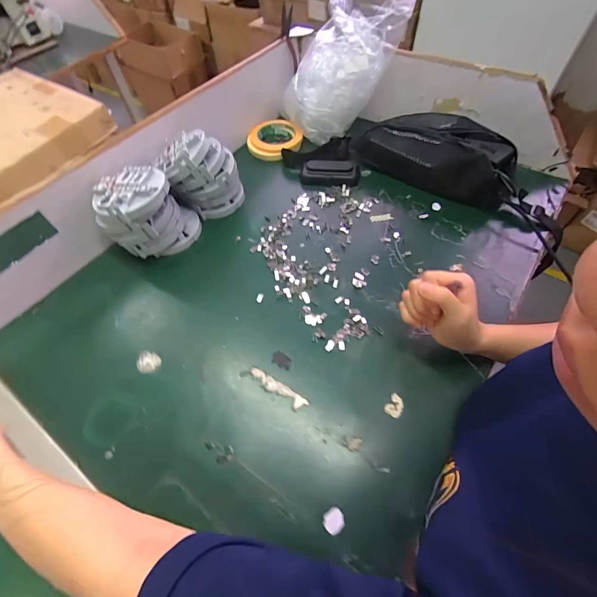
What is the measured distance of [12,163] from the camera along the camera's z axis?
54.3 cm

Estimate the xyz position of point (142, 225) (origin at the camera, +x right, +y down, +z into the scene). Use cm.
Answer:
(-21.7, -10.2, 45.1)

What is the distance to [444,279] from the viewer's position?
0.335 m

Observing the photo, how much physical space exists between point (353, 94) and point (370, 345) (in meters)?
0.466

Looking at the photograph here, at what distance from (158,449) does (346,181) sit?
507 millimetres

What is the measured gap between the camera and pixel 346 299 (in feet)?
1.515

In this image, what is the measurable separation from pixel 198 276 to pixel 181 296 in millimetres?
40

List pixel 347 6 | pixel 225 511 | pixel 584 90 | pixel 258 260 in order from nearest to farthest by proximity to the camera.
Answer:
1. pixel 225 511
2. pixel 258 260
3. pixel 347 6
4. pixel 584 90

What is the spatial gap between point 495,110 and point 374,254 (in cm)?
35.5

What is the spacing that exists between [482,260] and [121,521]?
0.535 meters

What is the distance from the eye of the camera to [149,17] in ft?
6.301

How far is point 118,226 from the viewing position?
1.486 ft

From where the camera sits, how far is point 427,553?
0.193m

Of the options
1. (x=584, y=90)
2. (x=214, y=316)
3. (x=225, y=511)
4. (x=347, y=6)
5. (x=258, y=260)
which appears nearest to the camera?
(x=225, y=511)

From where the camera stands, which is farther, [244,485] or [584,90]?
[584,90]

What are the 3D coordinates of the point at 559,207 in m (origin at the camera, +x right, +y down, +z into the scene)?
(0.434, -0.152, 0.541)

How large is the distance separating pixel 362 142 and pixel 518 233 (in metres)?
0.310

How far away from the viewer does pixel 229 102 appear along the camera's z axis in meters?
0.675

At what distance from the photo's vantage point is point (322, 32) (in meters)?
0.588

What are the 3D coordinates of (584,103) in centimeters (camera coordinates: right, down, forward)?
(124.6, -84.7, 141.6)

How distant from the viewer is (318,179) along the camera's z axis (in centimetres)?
59.6

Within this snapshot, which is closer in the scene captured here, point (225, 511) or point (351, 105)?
point (225, 511)

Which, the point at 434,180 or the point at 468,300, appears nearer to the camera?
the point at 468,300
